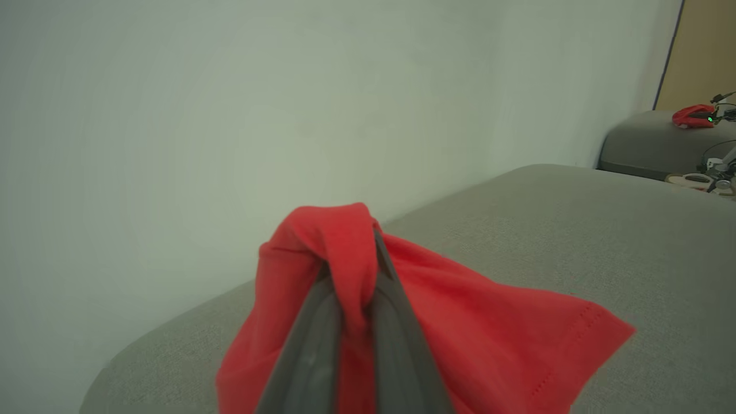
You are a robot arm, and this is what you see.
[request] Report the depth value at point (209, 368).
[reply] 8.6 inches.
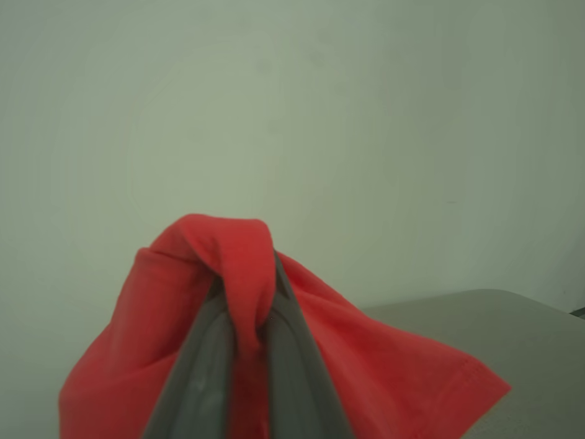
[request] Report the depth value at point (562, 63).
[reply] 29.7 inches.
